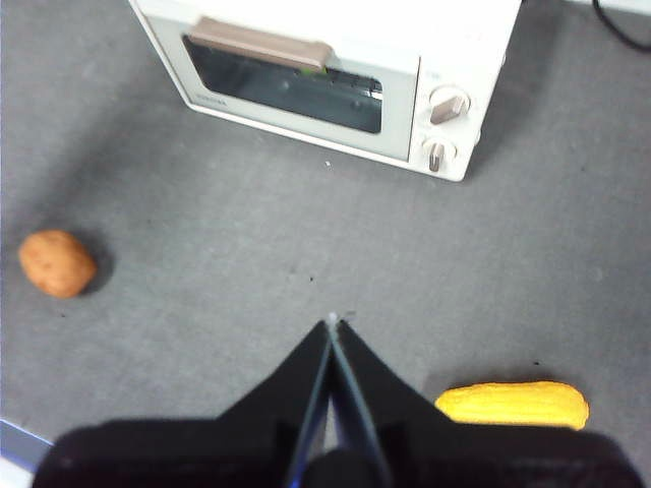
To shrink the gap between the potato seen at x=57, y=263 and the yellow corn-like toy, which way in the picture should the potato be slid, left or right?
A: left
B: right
B: right
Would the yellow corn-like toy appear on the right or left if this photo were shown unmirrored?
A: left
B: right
B: right
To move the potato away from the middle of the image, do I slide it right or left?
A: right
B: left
B: left
